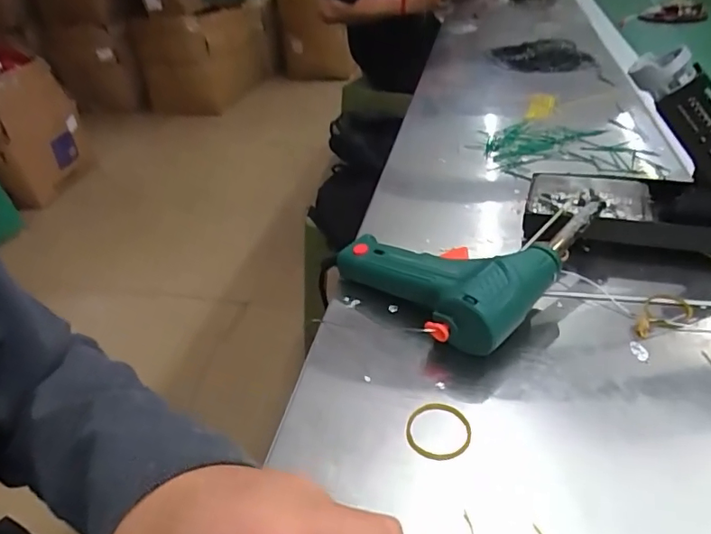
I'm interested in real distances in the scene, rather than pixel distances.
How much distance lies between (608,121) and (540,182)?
0.667ft

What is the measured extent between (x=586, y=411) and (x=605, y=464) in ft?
0.166

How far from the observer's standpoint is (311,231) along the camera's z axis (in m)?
0.989

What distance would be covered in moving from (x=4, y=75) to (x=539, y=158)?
2138 mm

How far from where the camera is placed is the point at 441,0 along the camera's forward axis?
4.600 feet

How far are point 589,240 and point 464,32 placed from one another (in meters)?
0.847

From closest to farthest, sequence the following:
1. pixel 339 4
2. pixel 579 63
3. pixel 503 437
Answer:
1. pixel 503 437
2. pixel 579 63
3. pixel 339 4

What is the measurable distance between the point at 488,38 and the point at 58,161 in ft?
6.030

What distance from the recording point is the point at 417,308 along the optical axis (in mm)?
367

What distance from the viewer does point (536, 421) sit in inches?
20.13

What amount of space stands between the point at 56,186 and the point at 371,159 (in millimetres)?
1708

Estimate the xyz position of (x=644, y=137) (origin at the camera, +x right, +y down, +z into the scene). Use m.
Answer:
(0.321, -0.144, 0.568)

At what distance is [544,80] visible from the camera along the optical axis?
808mm

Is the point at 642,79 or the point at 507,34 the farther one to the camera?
the point at 507,34

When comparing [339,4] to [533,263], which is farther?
[339,4]

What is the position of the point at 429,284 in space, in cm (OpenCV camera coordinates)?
(5.0, 1.2, 34.7)

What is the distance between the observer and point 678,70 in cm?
34.3

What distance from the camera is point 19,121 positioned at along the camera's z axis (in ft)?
6.569

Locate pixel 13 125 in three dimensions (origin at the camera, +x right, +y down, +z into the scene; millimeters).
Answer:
(-1335, -552, 2001)

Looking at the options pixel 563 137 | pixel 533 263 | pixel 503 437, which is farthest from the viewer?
pixel 563 137

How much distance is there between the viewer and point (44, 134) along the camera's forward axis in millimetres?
2050

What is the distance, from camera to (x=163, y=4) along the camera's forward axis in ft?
8.104

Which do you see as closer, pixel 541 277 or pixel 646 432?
pixel 541 277
